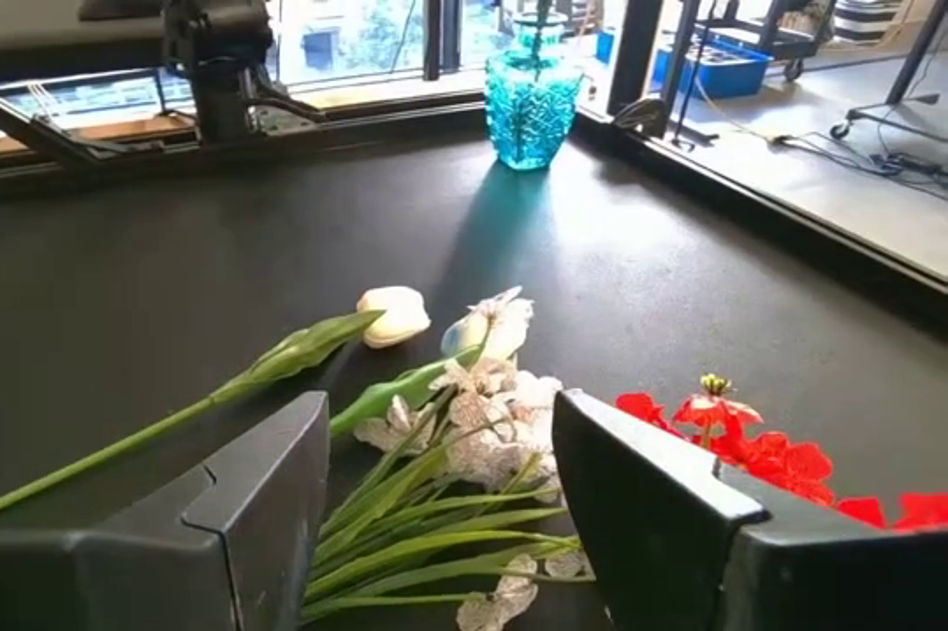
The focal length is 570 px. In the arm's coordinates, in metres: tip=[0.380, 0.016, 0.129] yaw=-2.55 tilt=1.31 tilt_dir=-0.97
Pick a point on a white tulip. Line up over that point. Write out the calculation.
White tulip: at (394, 317)
Spot straight below the gripper: below the picture
Error right in the picture ≈ -0.015 m
Error up in the picture ≈ 0.184 m
Picture right, in the arm's axes = (cos(yaw), sin(yaw)) = (cos(-2.55), sin(-2.55)) = (-0.830, -0.558)
Picture up, in the arm's axes = (-sin(yaw), cos(yaw)) = (0.558, -0.830)
Move = error right × picture right + error up × picture up = -0.015 × (-0.830, -0.558) + 0.184 × (0.558, -0.830) = (0.115, -0.144) m
Target = tip + move = (0.380, 0.016) + (0.115, -0.144) = (0.495, -0.128) m
Length of the move = √(0.115² + (-0.144)²) = 0.184 m
Lined up already (within 0.02 m)? 0.184 ≥ 0.02, so no
